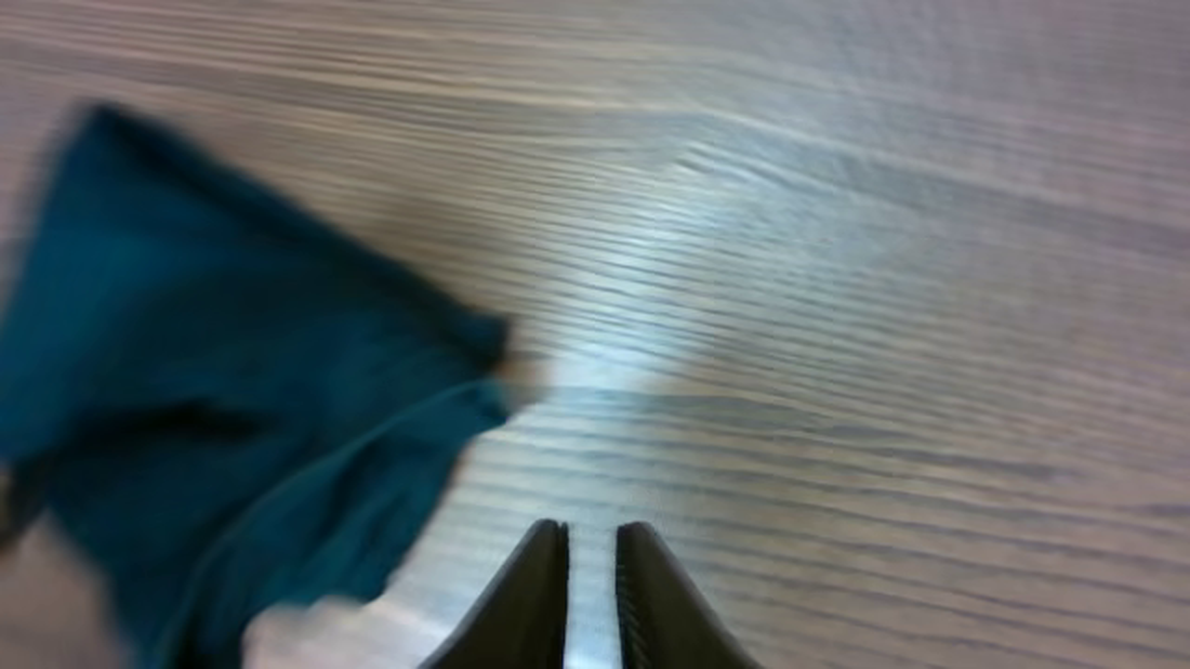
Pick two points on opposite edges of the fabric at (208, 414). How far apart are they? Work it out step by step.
True size: about 19.5 cm
Opposite edges: (109, 587), (319, 225)
Size in pixels = sqrt((319 - 109)^2 + (587 - 225)^2) = 419 px
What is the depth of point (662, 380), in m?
0.233
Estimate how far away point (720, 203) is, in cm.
22.5
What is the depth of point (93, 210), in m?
0.271
